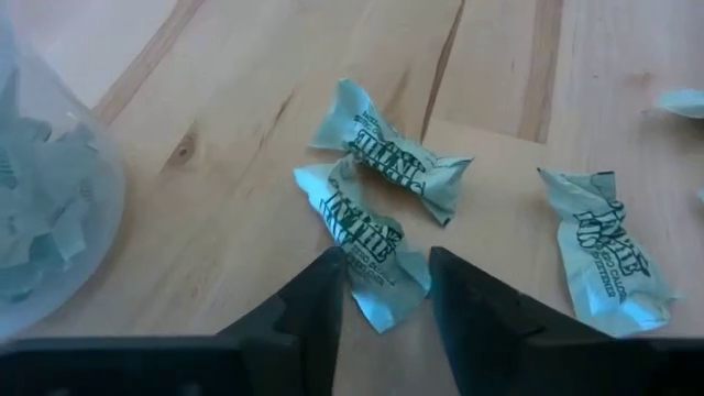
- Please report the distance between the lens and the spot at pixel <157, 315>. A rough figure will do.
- 0.11 m
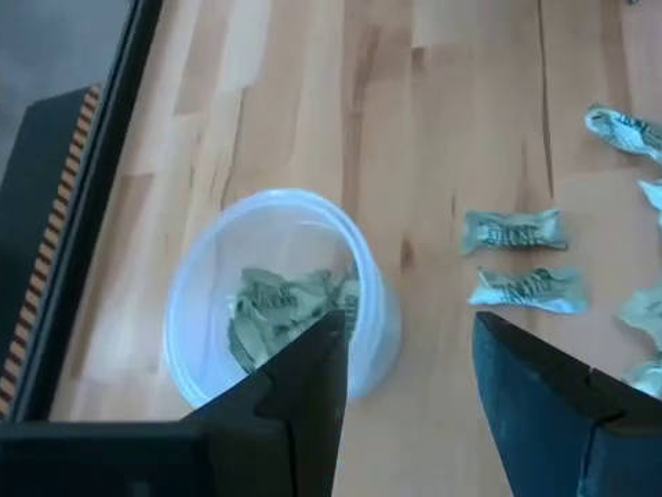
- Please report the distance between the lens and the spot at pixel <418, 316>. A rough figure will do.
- 0.25 m
